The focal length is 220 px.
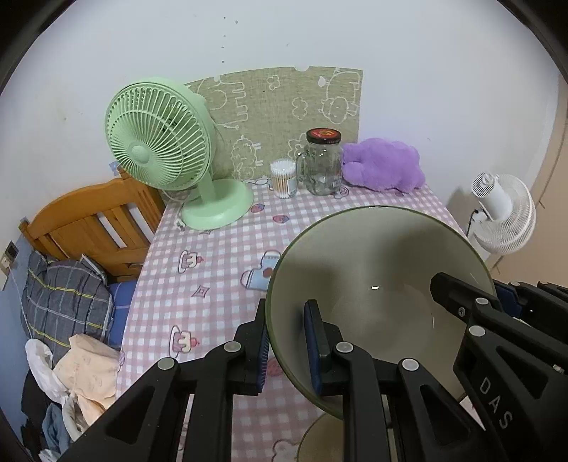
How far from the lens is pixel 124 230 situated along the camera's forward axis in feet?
1.946

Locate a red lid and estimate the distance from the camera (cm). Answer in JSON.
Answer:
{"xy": [323, 137], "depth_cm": 38.3}

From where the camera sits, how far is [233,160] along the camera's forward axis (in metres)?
0.506

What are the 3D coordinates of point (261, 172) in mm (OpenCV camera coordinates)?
(-66, -198, 542)

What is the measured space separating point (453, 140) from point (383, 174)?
0.333m

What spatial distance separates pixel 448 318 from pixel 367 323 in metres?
0.057

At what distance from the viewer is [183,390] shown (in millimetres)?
62

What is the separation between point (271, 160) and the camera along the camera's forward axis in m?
0.520

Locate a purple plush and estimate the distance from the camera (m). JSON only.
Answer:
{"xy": [383, 165], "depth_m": 0.442}

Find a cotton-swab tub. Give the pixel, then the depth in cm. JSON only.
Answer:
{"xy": [283, 178], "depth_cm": 44.4}

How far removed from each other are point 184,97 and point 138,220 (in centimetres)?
53.4

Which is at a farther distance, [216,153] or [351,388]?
[216,153]

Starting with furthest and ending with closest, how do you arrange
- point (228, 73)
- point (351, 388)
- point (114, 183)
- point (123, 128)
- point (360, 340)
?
point (114, 183), point (228, 73), point (123, 128), point (360, 340), point (351, 388)

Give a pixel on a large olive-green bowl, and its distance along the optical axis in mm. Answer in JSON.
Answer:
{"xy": [376, 284], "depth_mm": 142}

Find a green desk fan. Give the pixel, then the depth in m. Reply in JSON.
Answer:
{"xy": [167, 167], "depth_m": 0.279}

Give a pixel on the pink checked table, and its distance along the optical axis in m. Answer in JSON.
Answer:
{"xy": [213, 277], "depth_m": 0.355}

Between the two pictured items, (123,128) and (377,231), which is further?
(123,128)

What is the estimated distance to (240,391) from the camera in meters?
0.066

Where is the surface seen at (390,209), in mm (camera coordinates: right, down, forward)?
(65, -24, 125)

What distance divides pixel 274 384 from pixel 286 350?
201 mm

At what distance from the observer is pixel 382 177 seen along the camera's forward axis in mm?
452

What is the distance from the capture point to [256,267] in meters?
0.365

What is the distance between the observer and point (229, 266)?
1.214ft
